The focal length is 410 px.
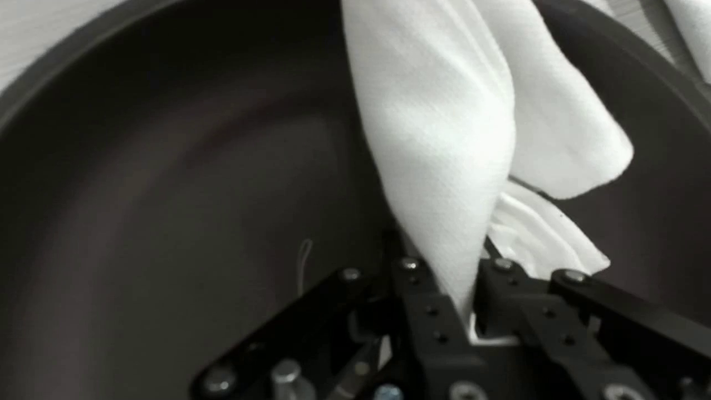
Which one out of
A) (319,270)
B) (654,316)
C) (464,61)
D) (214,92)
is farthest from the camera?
(319,270)

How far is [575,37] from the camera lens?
14.5cm

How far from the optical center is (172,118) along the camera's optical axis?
159 mm

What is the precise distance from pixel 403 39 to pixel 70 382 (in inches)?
6.93

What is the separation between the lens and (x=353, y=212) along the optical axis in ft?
0.592

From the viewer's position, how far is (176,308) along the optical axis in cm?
17.1

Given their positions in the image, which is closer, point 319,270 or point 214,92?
point 214,92

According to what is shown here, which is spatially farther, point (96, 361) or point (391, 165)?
point (96, 361)

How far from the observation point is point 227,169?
0.568ft

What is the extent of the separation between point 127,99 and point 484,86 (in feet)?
0.399

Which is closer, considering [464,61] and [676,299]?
[464,61]

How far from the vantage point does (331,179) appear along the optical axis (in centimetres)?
17.9

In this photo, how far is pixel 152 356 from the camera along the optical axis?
0.169 m

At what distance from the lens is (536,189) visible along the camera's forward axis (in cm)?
16.5

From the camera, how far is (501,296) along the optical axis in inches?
4.24

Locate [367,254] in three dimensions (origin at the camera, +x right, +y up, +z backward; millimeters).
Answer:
(5, -24, -181)

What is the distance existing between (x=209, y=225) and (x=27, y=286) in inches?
2.59

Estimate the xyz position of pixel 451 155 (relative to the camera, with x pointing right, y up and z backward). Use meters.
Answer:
(0.029, 0.014, -0.125)

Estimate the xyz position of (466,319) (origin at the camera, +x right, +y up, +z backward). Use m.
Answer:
(0.036, -0.039, -0.132)

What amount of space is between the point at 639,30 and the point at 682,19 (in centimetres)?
1.6

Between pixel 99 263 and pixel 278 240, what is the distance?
7.0cm

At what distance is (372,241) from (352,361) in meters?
0.069

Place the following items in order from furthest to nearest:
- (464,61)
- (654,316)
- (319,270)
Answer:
(319,270) > (464,61) > (654,316)
